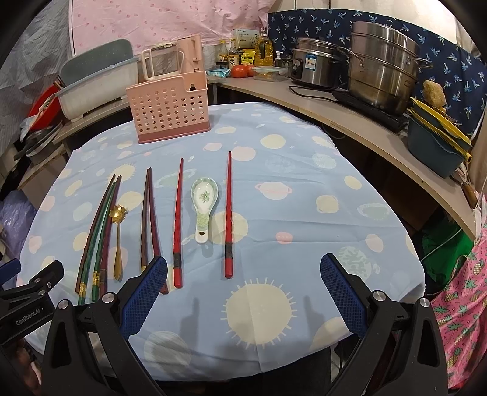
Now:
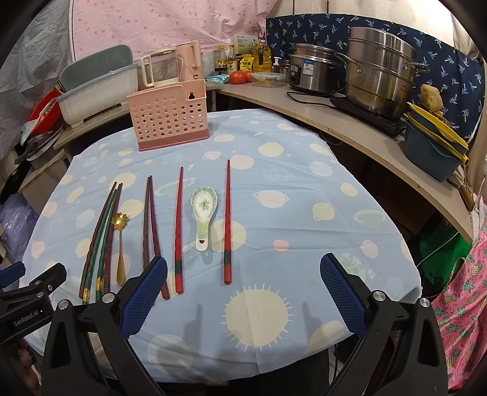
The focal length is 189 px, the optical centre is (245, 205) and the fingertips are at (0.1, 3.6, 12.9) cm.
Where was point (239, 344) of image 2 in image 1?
[240, 341]
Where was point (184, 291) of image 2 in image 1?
[183, 286]
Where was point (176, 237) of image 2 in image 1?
[175, 230]
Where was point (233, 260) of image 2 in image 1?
[235, 253]
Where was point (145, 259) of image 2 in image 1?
[143, 252]
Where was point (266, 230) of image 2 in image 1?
[268, 222]
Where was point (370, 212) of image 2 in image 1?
[375, 206]
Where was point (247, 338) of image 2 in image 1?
[248, 336]
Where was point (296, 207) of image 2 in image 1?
[299, 199]
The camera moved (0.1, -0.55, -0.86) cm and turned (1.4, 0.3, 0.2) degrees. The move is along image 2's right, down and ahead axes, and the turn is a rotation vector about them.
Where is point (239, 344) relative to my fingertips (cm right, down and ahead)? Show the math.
Same point in image 1: (240, 341)
Lens distortion: too large to triangulate
Depth by eye: about 14.2 cm
Right of the camera: about -0.6 cm
Down from the camera: about 13.0 cm
From the fingertips = (right, down, depth) - fingertips = (-0.6, 13.0, 14.2) - (0.1, 3.6, 12.9) = (-0.7, 9.4, 1.3) cm
Would the fingertips close on that exact spot? no
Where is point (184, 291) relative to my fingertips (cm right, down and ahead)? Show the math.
Same point in image 1: (183, 286)
Lens distortion: too large to triangulate
Depth by eye: about 17.8 cm
Right of the camera: about -6.4 cm
Down from the camera: about 9.2 cm
From the fingertips = (right, down, depth) - fingertips = (-6.4, 9.2, 17.8) - (0.1, 3.6, 12.9) = (-6.5, 5.6, 4.9) cm
Would the fingertips close on that exact spot? no
